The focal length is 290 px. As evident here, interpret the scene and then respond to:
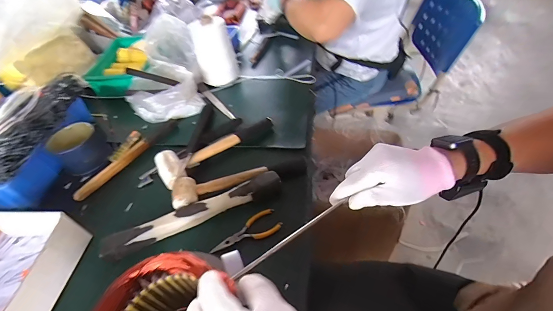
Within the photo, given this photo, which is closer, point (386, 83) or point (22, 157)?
point (22, 157)

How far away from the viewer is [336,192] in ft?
1.22

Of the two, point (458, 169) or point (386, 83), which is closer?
point (458, 169)

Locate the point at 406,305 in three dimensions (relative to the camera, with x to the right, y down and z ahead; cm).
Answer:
(22.7, 26.1, 49.9)

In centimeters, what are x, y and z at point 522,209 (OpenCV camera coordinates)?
(112.7, 24.9, 131.3)

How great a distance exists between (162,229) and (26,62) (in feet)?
2.17

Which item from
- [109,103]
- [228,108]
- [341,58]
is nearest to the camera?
[228,108]

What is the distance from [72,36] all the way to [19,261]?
0.69m

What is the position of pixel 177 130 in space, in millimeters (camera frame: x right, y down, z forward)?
(-246, -62, 715)

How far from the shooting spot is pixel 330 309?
1.759ft

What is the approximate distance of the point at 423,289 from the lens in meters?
0.51

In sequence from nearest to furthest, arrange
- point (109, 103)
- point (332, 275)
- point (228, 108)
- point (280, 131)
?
point (332, 275), point (280, 131), point (228, 108), point (109, 103)

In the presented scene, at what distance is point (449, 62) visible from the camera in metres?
1.34

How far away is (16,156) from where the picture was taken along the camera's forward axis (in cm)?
56.0

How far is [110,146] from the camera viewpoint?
689 millimetres

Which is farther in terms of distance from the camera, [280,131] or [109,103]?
[109,103]

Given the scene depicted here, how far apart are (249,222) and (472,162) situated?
342 millimetres

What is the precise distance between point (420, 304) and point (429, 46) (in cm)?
127.5

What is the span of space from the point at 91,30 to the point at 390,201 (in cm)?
105.1

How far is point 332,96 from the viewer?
1.17m

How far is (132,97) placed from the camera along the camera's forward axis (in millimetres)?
701

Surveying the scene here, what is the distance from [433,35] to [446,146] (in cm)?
123.2

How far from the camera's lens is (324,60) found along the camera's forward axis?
111.0 centimetres
